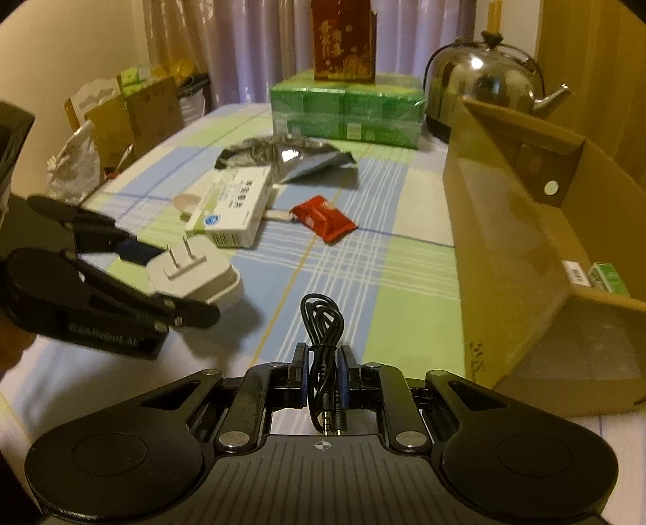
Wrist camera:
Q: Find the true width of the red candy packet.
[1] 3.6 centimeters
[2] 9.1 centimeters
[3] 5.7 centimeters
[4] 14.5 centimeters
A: 1
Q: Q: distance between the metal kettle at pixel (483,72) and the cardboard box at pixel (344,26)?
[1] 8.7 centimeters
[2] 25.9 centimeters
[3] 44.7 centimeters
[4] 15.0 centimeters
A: 2
